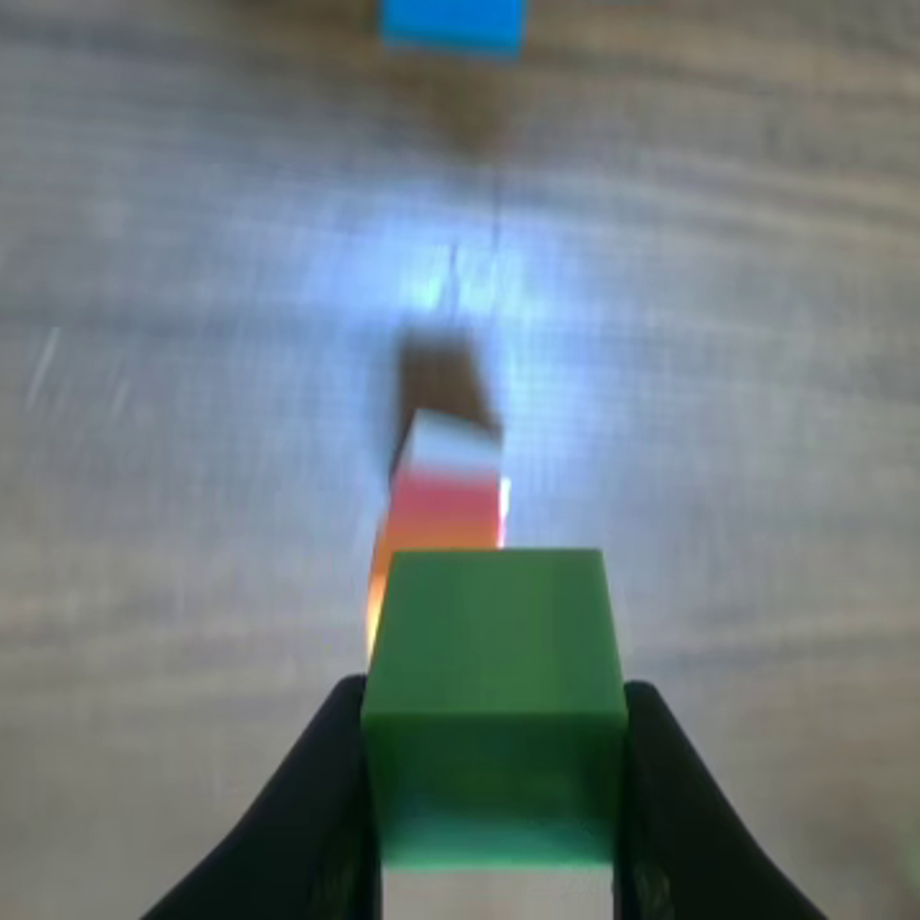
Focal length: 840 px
I want to know how far the green cube is from the camera.
a. 870 millimetres b. 183 millimetres c. 84 millimetres d. 399 millimetres
c.
Does a 60 millimetres opening suffice to grasp the green cube across its width?
a. Yes b. No
a.
